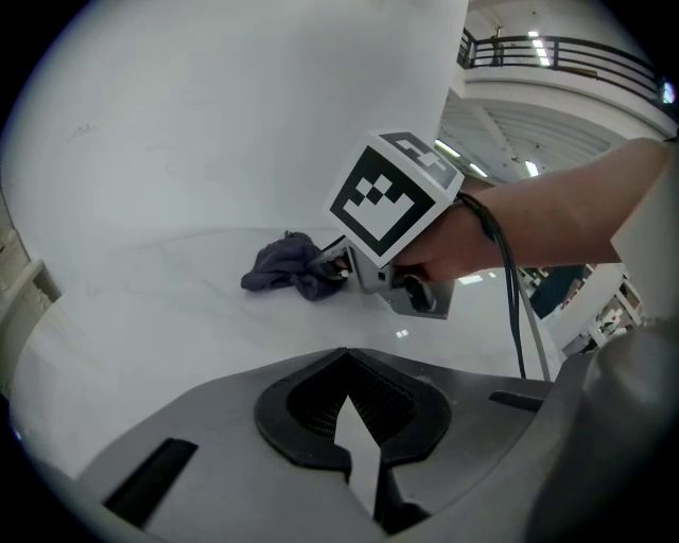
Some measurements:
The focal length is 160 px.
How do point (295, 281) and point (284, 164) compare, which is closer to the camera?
point (295, 281)

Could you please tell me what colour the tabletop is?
The tabletop is white.

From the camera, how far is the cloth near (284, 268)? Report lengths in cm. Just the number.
20.5

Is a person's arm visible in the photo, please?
Yes, a person's arm reaches in from the right.

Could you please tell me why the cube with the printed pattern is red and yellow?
It's actually black and white.

